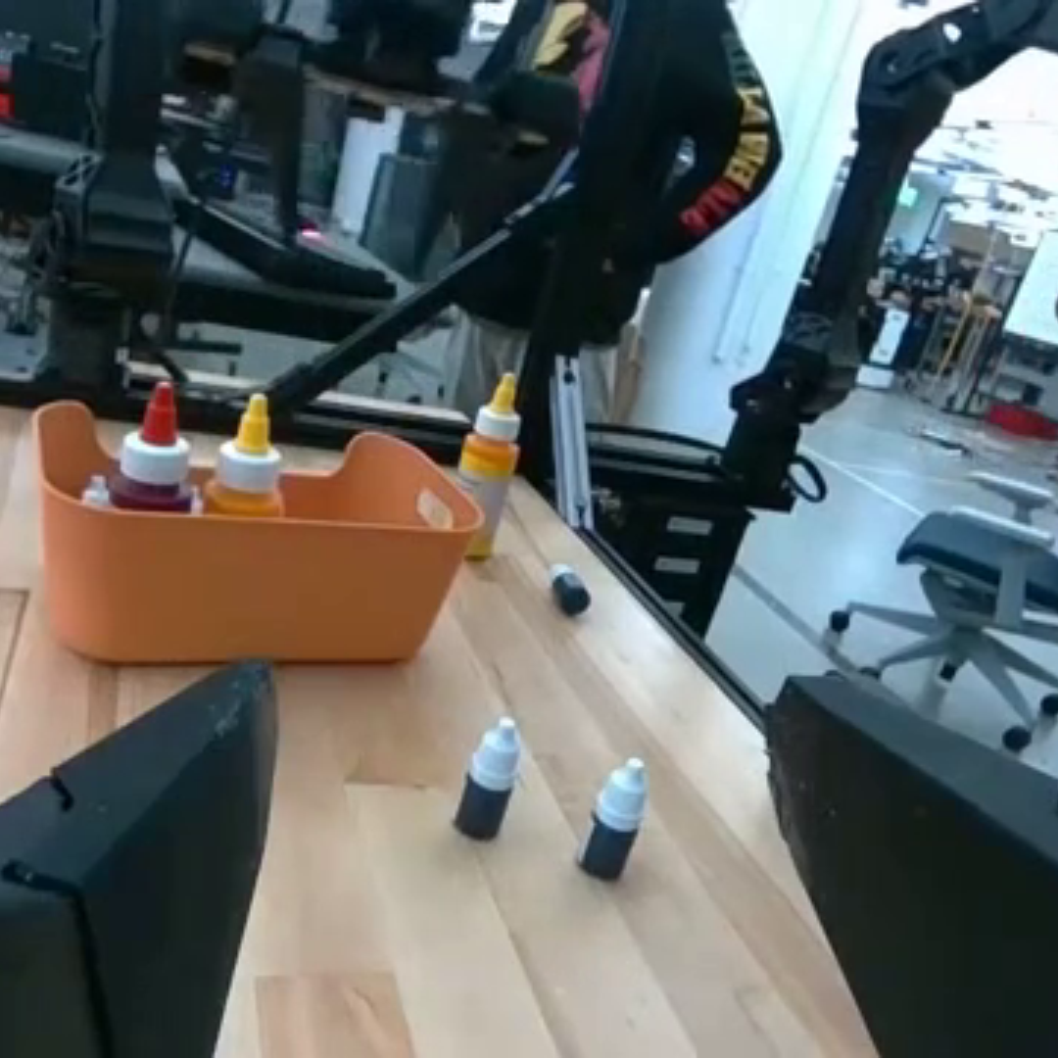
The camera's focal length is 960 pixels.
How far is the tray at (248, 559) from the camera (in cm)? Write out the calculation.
True size: about 18.7 cm
Edge pixels: (42, 529), (462, 551)
Size in pixels = sqrt((462 - 42)^2 + (551 - 529)^2) = 421 px
Distance = focal length * true size / size in pixels = 960 * 18.7 / 421 = 42.6 cm
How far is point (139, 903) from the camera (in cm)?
6.7
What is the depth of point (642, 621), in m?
0.586
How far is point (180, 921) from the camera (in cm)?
7.5
